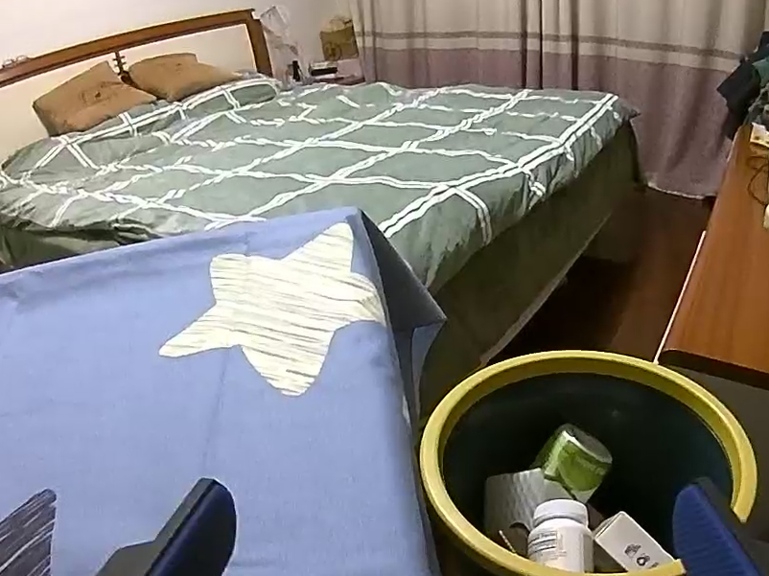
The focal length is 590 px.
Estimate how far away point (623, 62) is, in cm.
267.5
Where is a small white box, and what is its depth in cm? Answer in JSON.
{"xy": [632, 543], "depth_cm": 37.9}
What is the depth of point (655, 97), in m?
2.671
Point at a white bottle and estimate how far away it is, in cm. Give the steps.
Position in the image: (559, 534)
Edge pixels: (528, 535), (592, 535)
Size in the image = 592 - 528 = 64 px
Actual size ≈ 4.4 cm
Depth = focal length * actual size / size in the image = 590 * 4.4 / 64 = 40.6 cm
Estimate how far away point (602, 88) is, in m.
2.785
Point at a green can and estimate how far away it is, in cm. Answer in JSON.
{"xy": [577, 455], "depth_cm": 45.9}
